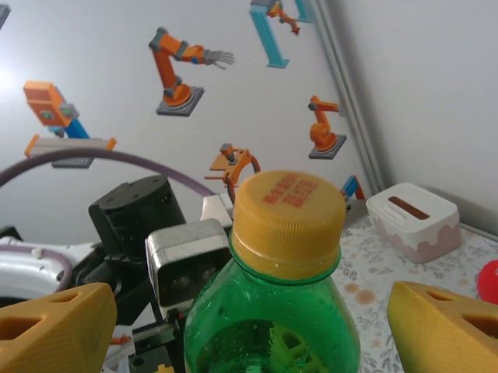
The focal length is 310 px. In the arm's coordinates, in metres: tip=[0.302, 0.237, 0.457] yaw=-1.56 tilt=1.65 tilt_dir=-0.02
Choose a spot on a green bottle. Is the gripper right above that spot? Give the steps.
Green bottle: at (272, 315)
Where the gripper would land: (251, 297)
Error right in the image ≈ 0.007 m
Error up in the image ≈ -0.011 m
Image right, in the arm's axes = (cos(yaw), sin(yaw)) = (cos(-1.56), sin(-1.56)) = (0.011, -1.000)
Image up, in the arm's axes = (-sin(yaw), cos(yaw)) = (1.000, 0.011)
Move = error right × image right + error up × image up = 0.007 × (0.011, -1.000) + (-0.011) × (1.000, 0.011) = (-0.011, -0.007) m
Target = tip + move = (0.302, 0.237) + (-0.011, -0.007) = (0.291, 0.230) m
Length of the move = √((-0.011)² + (-0.007)²) = 0.013 m
Lined up (within 0.02 m)? 0.013 < 0.02, so yes
